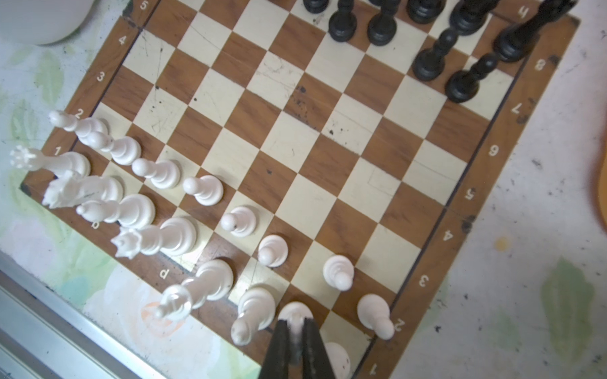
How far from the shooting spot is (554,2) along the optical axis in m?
0.108

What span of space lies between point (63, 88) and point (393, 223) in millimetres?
239

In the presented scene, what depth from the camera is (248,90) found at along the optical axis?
13.6 cm

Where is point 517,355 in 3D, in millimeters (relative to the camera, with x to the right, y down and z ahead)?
(121, 88, 127)

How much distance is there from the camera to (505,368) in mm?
126

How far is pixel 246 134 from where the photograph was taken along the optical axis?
0.434 ft

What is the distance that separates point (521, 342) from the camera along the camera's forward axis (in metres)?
0.127

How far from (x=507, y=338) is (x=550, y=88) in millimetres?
141

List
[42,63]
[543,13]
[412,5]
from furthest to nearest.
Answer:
[42,63]
[412,5]
[543,13]

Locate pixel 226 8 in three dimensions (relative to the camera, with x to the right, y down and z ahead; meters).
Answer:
(-0.048, -0.103, 0.143)

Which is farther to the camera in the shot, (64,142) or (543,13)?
(64,142)

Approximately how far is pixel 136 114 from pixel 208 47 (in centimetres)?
5.9

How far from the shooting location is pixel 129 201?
11.9cm

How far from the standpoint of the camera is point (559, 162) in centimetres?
13.9

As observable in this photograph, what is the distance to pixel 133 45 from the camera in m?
0.142

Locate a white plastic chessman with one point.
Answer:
[295,309]

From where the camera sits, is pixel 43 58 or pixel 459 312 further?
pixel 43 58
